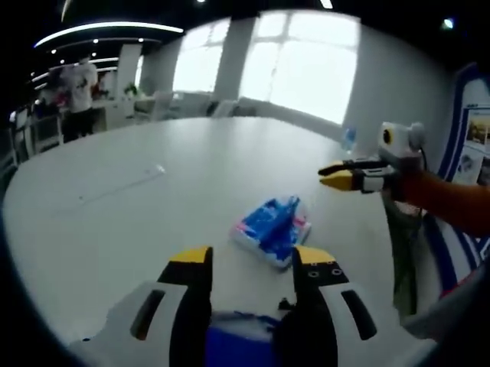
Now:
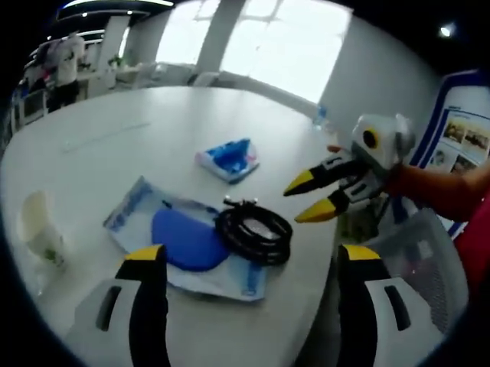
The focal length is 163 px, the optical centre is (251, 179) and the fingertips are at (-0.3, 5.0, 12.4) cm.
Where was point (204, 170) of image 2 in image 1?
[244, 251]
